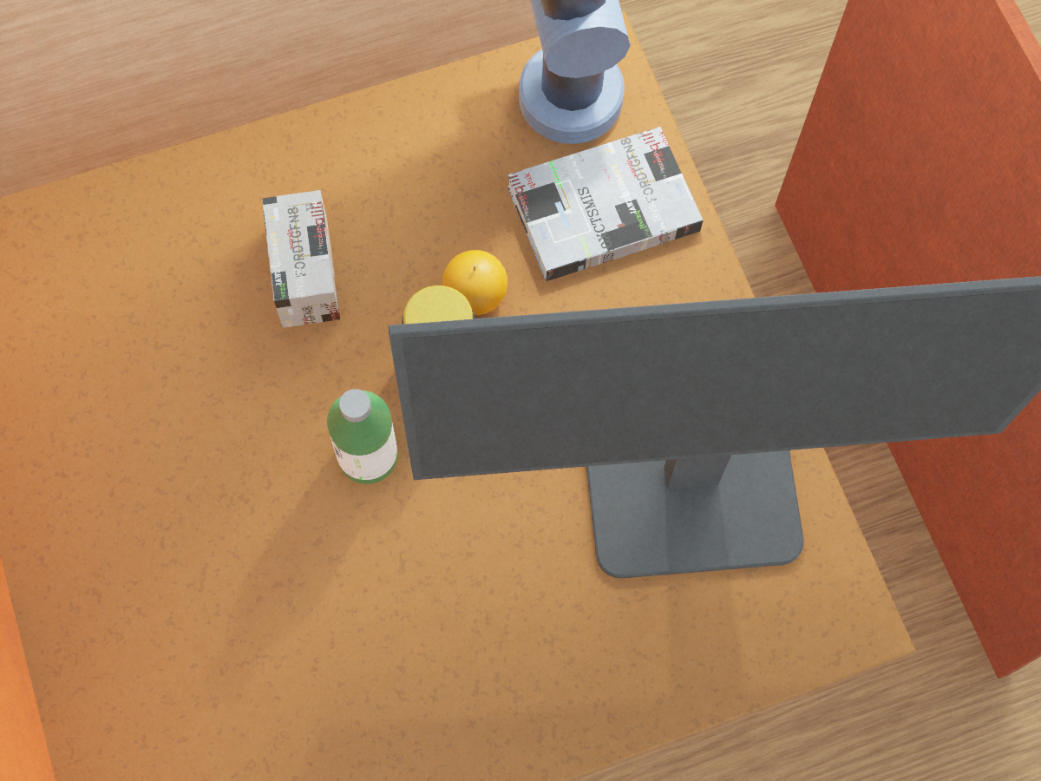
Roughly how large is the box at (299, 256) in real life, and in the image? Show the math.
Actual size ~ 14.1 cm
Edge pixels: (291, 194), (309, 323)
Size in pixels = sqrt((309 - 291)**2 + (323 - 194)**2) = 130 px
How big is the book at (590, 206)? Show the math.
Actual size ~ 19.2 cm
Edge pixels: (524, 228), (683, 177)
Size in pixels = sqrt((683 - 524)**2 + (228 - 177)**2) = 167 px
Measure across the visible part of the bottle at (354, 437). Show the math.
Actual size ~ 6.2 cm
Edge pixels: (332, 443), (393, 428)
Size in pixels = sqrt((393 - 332)**2 + (443 - 428)**2) = 63 px
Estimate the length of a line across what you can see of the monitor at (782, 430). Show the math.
Actual size ~ 58.1 cm
Edge pixels: (409, 459), (1018, 413)
Size in pixels = sqrt((1018 - 409)**2 + (459 - 413)**2) = 611 px
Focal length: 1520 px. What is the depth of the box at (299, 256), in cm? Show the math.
Depth = focal length * actual size / size in pixels = 1520 * 14.1 / 130 = 164.9 cm
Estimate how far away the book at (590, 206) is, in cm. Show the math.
Depth = focal length * actual size / size in pixels = 1520 * 19.2 / 167 = 174.8 cm
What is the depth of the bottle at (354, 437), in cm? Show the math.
Depth = focal length * actual size / size in pixels = 1520 * 6.2 / 63 = 149.6 cm
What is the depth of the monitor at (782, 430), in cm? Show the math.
Depth = focal length * actual size / size in pixels = 1520 * 58.1 / 611 = 144.5 cm
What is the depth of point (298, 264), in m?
1.638
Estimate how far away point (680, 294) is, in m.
1.712
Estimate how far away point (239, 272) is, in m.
1.714
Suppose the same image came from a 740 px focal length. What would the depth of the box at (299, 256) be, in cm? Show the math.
Depth = focal length * actual size / size in pixels = 740 * 14.1 / 130 = 80.3 cm
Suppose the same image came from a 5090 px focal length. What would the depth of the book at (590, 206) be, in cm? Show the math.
Depth = focal length * actual size / size in pixels = 5090 * 19.2 / 167 = 585.2 cm
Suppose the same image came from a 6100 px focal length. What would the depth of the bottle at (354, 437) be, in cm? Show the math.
Depth = focal length * actual size / size in pixels = 6100 * 6.2 / 63 = 600.3 cm
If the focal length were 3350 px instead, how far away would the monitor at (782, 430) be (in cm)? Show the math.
Depth = focal length * actual size / size in pixels = 3350 * 58.1 / 611 = 318.6 cm
